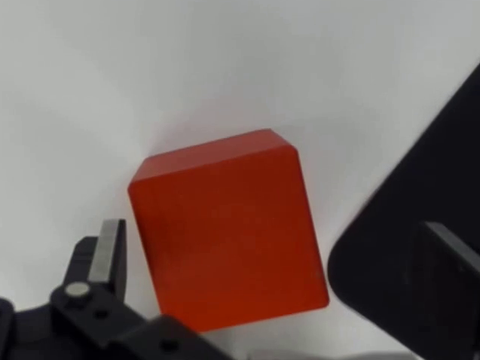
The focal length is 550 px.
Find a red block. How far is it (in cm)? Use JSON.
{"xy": [219, 200], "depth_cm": 16.7}
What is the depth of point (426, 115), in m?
0.207
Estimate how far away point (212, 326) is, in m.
0.175
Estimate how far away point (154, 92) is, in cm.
21.5
